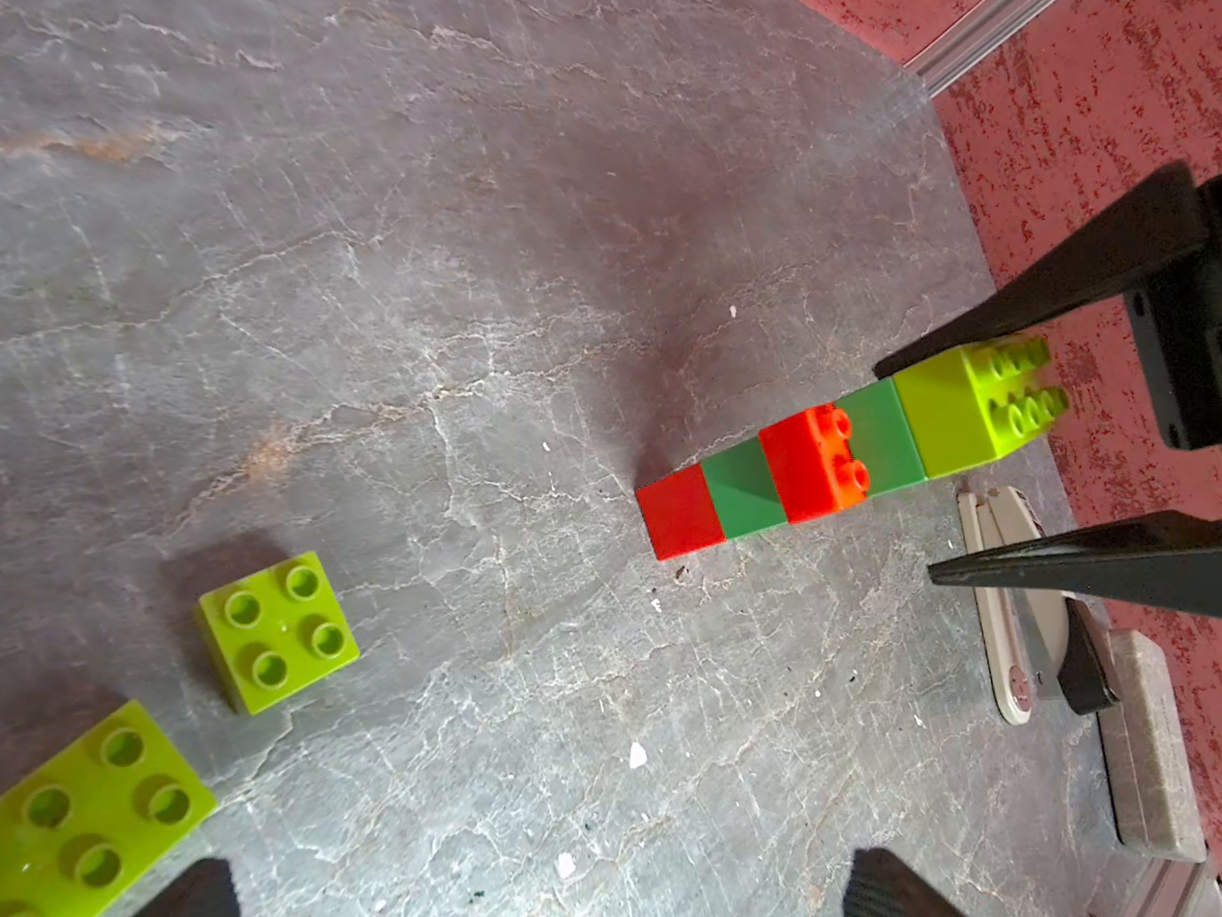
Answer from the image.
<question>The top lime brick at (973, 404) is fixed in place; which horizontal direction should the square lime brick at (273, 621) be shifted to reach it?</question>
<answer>right</answer>
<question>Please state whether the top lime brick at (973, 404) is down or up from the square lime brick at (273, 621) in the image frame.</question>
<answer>up</answer>
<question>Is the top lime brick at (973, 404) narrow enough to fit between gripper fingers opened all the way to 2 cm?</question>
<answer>No</answer>
